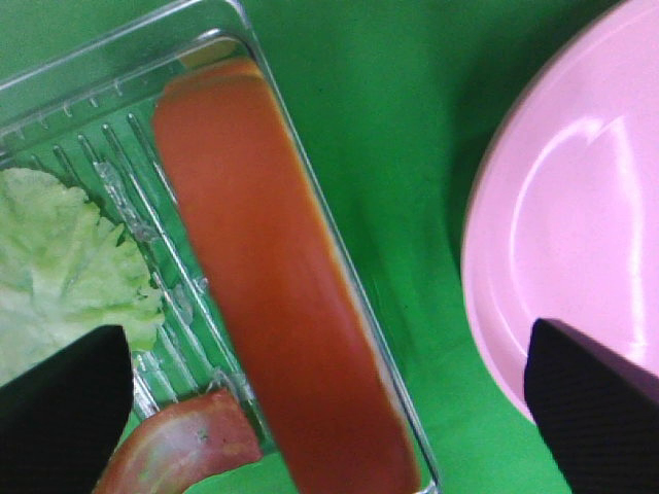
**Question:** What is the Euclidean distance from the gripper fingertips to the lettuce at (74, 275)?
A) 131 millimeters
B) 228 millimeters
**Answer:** A

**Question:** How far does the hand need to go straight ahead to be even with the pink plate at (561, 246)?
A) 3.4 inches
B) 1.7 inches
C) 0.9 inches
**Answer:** A

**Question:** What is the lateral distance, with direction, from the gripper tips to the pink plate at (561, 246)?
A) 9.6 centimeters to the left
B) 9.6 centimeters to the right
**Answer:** B

